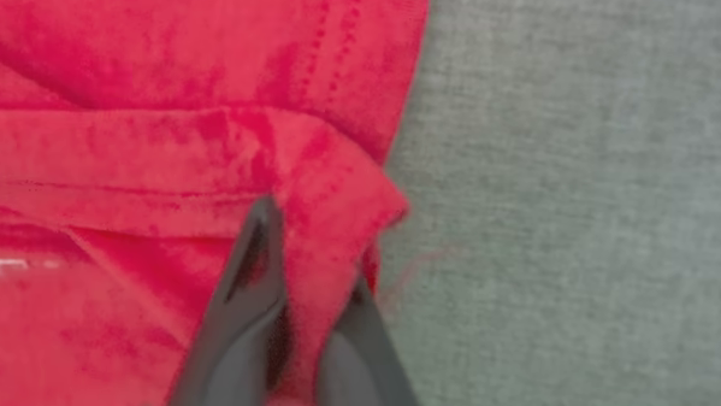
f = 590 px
Prompt: Where along the depth axis is pixel x=592, y=192, counting from the camera? (in cm) Just the number.
Response: 11.7

Prompt: Compute the depth of pixel x=114, y=315 in camera coordinates. (in cm) Just the number.
Response: 11.5

Prompt: At what distance from the camera does pixel x=169, y=78 appear? (in cm) Just the number.
Response: 10.7

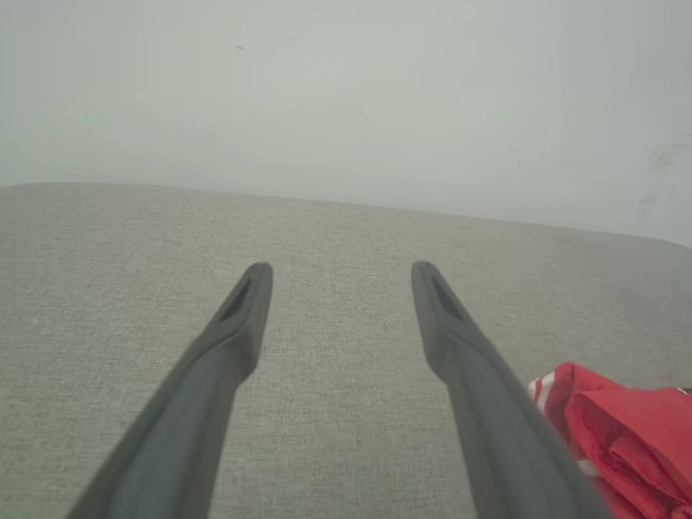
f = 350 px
Prompt: Where along the depth axis is pixel x=393, y=271, counting from the camera? (in cm) Just the number.
Response: 33.7

Prompt: Compute the depth of pixel x=307, y=484 in camera coordinates. (in cm) Just the number.
Response: 18.1

Prompt: At what distance from the camera does pixel x=13, y=131 appear? (in cm) Just the number.
Response: 53.3

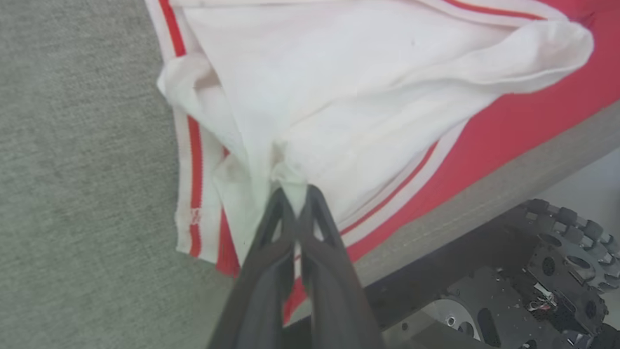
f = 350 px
Prompt: Where along the depth axis is pixel x=437, y=187, counting from the camera? (in cm) Just the number.
Response: 16.6

Prompt: Compute the depth of the garment at x=368, y=69 in camera coordinates. (in cm) Just the number.
Response: 13.3

Prompt: At what distance from the camera does pixel x=164, y=45 appear? (in cm) Just the number.
Response: 11.6

